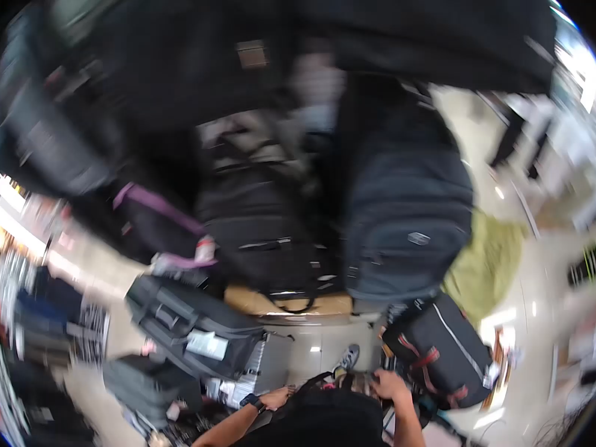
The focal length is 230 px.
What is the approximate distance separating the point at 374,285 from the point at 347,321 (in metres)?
0.86

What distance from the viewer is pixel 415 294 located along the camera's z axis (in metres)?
0.63

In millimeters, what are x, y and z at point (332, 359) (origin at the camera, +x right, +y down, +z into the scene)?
(246, 920, 1352)

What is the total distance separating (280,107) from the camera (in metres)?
0.50

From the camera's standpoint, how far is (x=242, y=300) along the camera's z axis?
106.6cm

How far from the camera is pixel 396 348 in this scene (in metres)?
0.72

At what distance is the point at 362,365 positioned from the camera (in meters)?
1.19

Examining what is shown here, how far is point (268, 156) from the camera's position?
46.5 centimetres

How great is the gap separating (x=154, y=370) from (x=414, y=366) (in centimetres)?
99.0

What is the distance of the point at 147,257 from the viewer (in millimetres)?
751

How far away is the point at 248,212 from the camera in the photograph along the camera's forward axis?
441 millimetres

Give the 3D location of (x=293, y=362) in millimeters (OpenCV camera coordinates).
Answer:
(-21, 897, 1285)

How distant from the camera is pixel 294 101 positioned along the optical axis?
0.50m

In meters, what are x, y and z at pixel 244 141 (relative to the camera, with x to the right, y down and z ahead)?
(-0.106, -0.164, 0.428)
